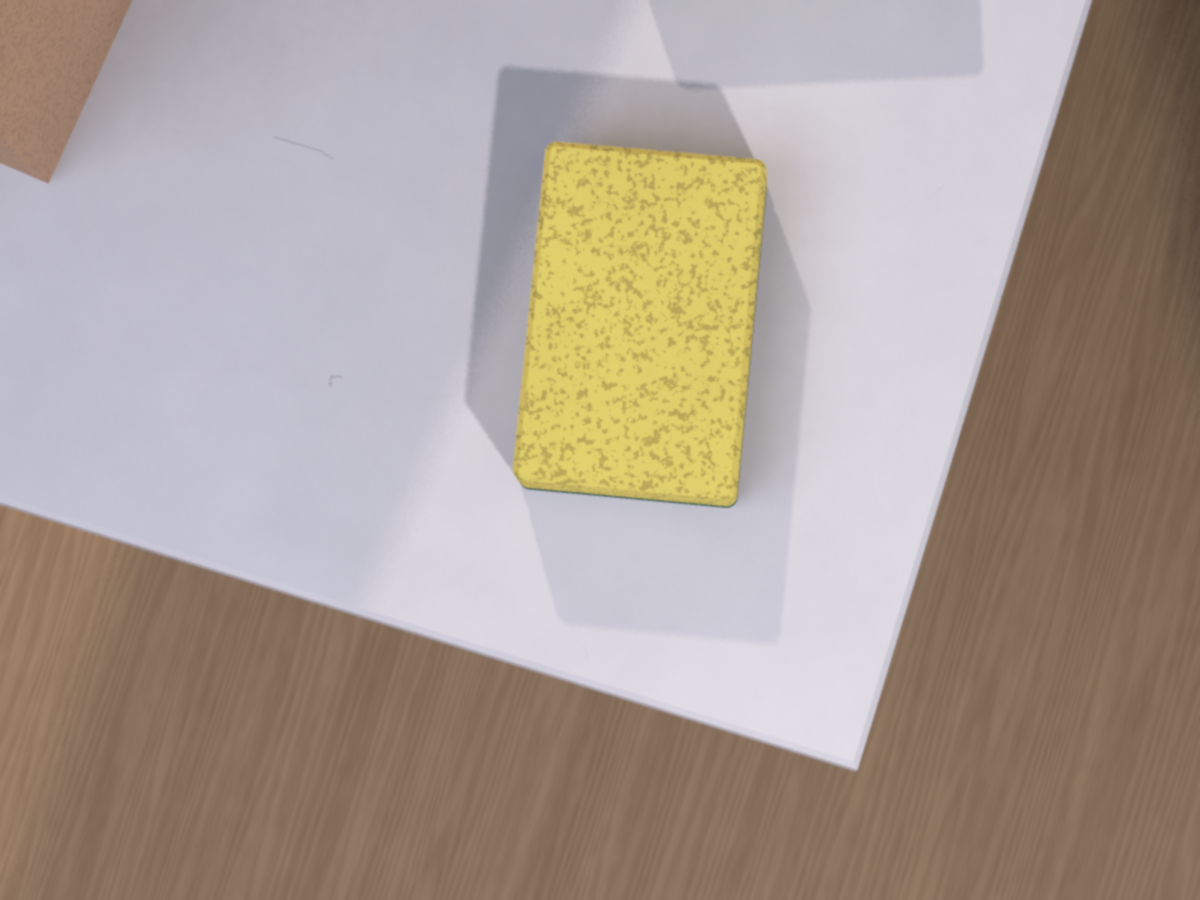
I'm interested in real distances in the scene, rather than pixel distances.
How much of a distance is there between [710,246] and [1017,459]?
855 mm

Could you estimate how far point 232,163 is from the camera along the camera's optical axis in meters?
1.183

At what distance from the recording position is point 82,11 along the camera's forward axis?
114.0 cm

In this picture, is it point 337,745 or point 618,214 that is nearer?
point 618,214

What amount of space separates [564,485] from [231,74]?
18.0 cm

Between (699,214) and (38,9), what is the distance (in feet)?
0.707

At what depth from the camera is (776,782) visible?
195.6 cm

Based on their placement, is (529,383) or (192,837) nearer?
(529,383)

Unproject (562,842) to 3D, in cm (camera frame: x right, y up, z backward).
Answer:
(-2.0, -21.3, -195.8)

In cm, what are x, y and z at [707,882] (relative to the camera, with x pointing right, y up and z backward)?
(5.8, -23.4, -195.2)

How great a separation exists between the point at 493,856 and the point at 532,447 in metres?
0.854

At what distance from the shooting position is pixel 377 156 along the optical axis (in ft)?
3.873

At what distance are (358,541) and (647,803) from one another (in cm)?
81.5

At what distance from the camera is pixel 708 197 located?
1141mm

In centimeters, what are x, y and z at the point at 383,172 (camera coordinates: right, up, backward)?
(-7.1, 9.1, -118.0)

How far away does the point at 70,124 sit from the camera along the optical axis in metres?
1.181

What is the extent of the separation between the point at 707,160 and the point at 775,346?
6.7cm

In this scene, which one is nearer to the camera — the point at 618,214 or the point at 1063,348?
the point at 618,214

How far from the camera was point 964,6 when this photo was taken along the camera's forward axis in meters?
1.176

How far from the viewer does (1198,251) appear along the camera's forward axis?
197.8 centimetres

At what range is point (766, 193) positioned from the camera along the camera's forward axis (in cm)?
117.1
